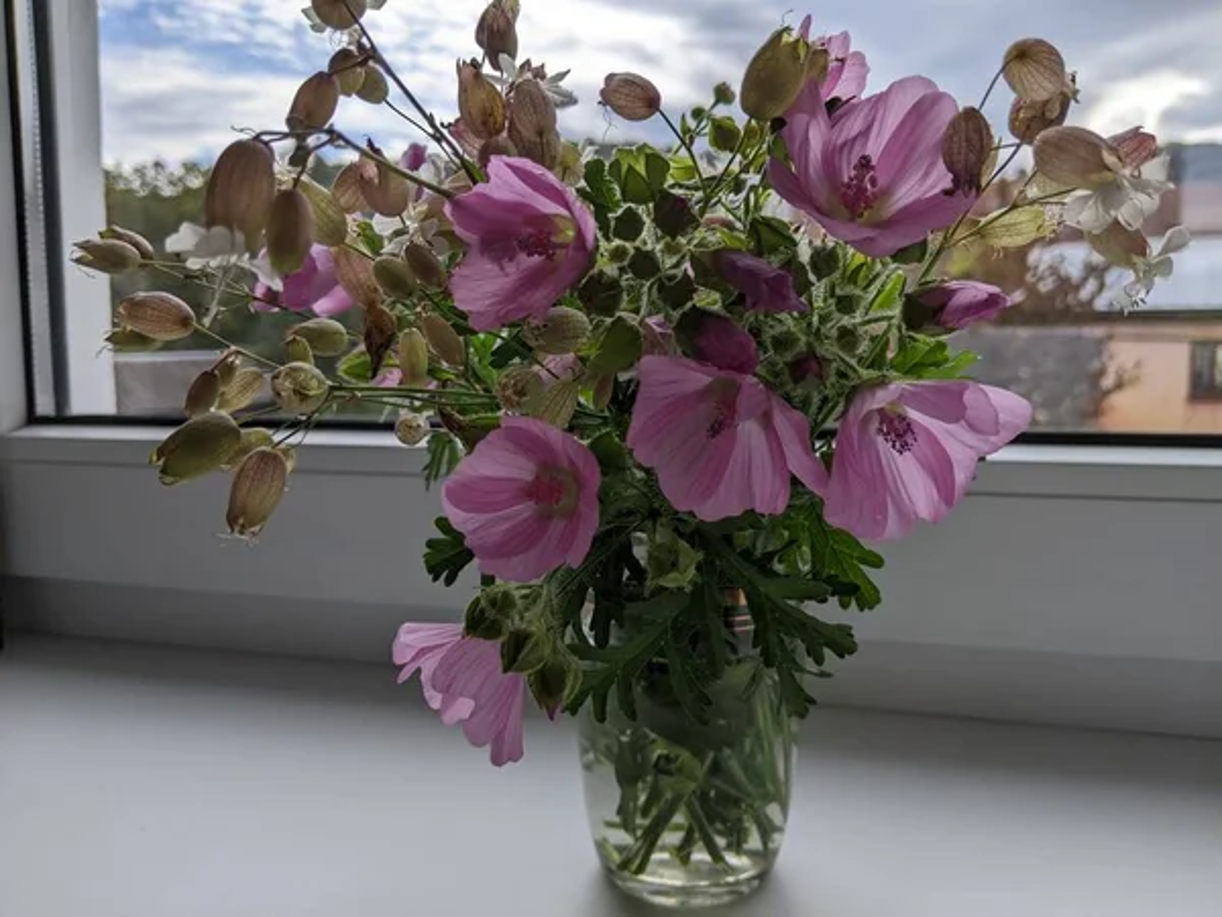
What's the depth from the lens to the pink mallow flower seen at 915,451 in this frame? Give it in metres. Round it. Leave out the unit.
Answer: 0.46
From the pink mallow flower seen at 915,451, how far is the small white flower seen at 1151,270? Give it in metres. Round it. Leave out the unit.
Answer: 0.07
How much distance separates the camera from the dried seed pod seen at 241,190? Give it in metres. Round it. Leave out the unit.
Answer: 0.40
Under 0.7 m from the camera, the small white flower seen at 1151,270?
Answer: Yes
